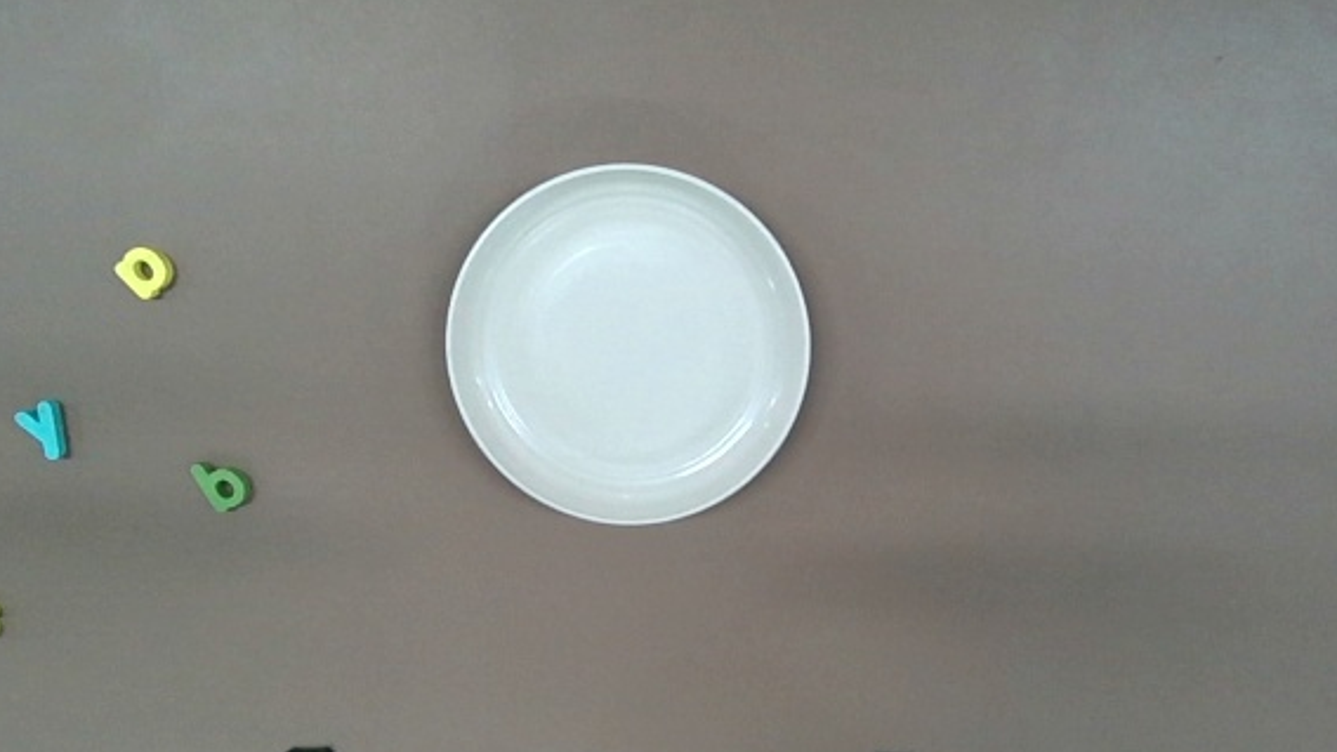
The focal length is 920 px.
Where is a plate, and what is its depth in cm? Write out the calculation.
Position in the image: (628, 319)
Opposite edges: (446, 345), (809, 345)
Apparent size = 809 - 446 = 363 px
True size ≈ 19.8 cm
Distance = focal length × true size / apparent size = 920 × 19.8 / 363 = 50.2 cm
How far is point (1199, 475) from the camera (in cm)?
53.7
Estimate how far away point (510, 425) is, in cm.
52.2
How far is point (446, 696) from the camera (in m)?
0.578
